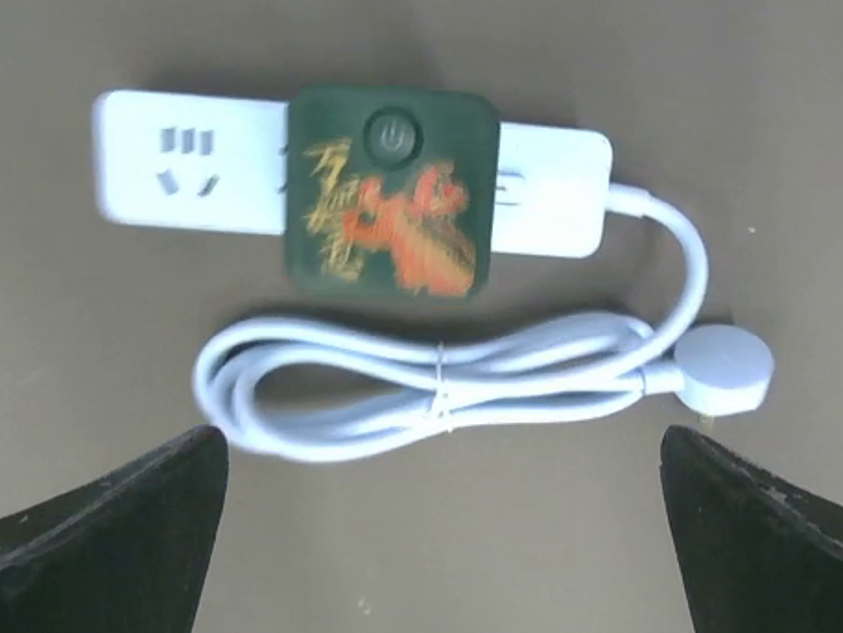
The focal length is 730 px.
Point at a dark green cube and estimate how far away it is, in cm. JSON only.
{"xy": [390, 165], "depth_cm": 18.6}
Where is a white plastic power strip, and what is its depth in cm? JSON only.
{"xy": [185, 161], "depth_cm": 24.2}
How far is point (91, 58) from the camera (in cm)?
25.4
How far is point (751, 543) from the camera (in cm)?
10.4
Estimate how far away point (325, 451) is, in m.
0.270
